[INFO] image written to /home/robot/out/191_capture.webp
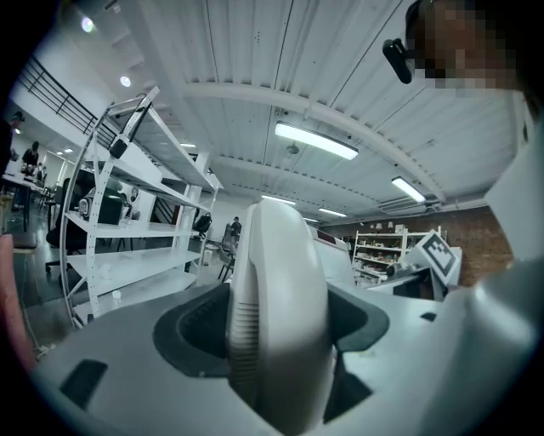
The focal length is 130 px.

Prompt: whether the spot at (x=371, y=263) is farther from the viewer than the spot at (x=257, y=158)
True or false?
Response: true

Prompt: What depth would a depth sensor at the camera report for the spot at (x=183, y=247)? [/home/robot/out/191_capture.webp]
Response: around 2.22 meters

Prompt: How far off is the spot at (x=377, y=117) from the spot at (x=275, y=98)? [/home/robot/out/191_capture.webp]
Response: around 1.36 meters

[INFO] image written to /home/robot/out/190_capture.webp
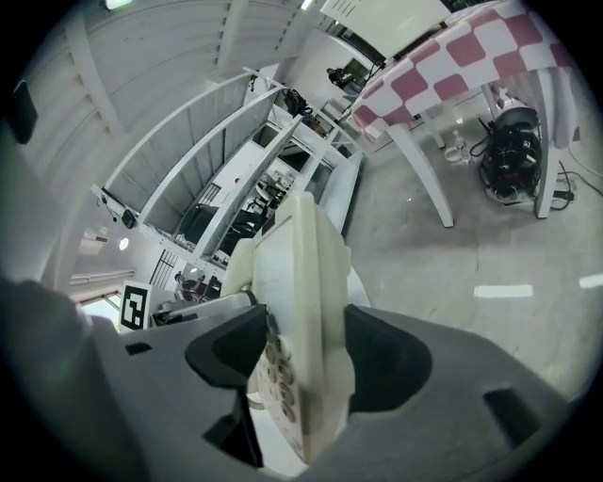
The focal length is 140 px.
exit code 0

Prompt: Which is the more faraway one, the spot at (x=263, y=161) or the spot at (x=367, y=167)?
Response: the spot at (x=367, y=167)

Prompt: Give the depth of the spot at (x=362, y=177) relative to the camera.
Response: around 1.64 meters

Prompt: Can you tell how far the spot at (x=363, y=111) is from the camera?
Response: around 0.33 meters

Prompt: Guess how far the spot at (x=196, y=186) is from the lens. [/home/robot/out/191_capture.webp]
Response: around 2.38 meters

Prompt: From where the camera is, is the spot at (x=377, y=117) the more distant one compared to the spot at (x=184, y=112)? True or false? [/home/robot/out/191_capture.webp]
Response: false

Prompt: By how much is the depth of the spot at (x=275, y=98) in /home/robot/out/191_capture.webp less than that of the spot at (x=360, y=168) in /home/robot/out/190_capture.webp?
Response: 0.61 meters

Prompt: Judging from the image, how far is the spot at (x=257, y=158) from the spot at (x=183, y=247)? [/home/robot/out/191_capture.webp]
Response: around 2.60 meters

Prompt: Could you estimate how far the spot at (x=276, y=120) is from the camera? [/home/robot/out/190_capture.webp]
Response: around 1.72 meters

